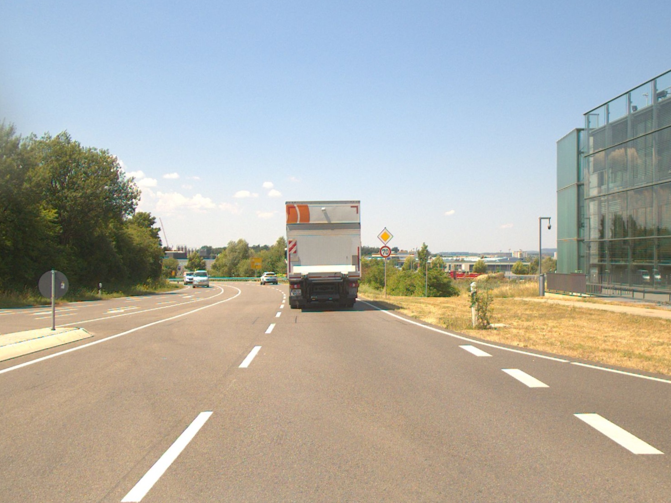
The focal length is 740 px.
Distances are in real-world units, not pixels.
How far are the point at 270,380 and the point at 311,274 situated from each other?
49.7 ft

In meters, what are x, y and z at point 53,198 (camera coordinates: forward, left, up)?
(48.70, 18.37, 3.28)

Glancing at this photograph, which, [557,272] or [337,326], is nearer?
[337,326]

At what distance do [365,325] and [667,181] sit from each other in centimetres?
1821

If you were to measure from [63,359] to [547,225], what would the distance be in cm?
3433

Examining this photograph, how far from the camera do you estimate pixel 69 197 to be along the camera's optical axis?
5985cm

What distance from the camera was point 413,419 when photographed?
7.04 metres

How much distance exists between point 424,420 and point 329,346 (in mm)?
6330

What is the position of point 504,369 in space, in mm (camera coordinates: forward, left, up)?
(10002, -2315, -1545)

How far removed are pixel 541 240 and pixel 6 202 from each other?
31.8m

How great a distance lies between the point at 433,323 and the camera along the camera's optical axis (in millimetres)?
18228

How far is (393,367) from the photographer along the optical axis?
33.8ft

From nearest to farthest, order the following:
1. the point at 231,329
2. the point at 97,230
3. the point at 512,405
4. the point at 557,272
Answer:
the point at 512,405 → the point at 231,329 → the point at 557,272 → the point at 97,230

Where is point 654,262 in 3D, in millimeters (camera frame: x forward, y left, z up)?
(31260, -13763, -461)

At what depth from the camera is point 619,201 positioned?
36.5 metres

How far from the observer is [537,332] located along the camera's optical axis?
1543 centimetres

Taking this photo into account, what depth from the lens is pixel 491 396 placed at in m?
8.08

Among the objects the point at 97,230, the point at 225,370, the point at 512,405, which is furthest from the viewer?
the point at 97,230

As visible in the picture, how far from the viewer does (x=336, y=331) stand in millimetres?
16141

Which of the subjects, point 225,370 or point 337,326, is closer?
point 225,370

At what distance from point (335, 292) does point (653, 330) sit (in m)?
11.6

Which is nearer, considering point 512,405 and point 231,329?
point 512,405

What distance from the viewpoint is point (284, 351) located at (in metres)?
12.5
